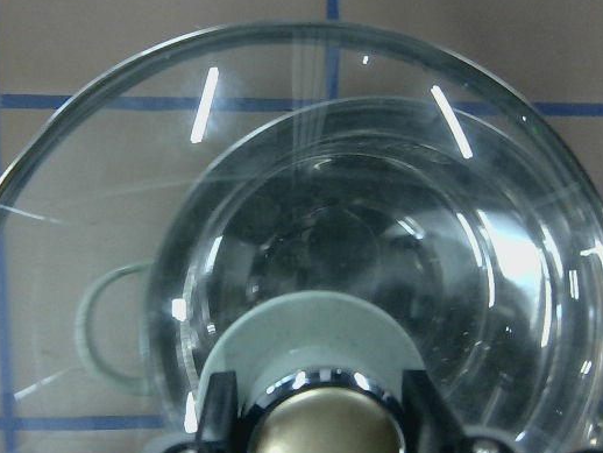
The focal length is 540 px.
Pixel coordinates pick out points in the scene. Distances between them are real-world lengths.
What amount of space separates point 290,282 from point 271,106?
15.1 cm

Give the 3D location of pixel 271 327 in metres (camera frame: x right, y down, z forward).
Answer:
(-0.009, 0.030, 0.163)

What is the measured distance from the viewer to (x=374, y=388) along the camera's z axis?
14.3cm

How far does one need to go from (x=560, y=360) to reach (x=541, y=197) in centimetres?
7.0

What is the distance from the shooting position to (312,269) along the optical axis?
289 mm

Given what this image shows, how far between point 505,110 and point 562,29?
0.869 ft

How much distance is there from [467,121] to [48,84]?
0.989 ft

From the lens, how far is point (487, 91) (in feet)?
0.642

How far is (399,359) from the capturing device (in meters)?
0.162

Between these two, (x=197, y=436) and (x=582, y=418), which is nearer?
(x=197, y=436)

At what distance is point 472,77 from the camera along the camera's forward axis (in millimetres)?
198

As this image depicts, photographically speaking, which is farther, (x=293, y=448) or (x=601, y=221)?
(x=601, y=221)

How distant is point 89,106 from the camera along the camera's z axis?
7.26 inches

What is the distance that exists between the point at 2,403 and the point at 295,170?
0.974 ft

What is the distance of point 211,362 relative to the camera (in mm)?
163

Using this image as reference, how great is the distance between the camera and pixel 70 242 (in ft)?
1.232

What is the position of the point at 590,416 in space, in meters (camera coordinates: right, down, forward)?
(0.114, 0.075, 0.219)

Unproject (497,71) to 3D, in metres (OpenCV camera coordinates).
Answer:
(0.146, -0.116, 0.404)

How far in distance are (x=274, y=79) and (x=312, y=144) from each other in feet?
0.480

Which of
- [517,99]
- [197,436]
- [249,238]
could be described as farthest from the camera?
[249,238]

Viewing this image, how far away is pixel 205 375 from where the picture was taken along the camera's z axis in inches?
6.40

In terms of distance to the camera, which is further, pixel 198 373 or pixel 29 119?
pixel 29 119

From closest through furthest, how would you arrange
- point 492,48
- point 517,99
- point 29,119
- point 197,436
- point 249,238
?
point 197,436 < point 517,99 < point 249,238 < point 29,119 < point 492,48
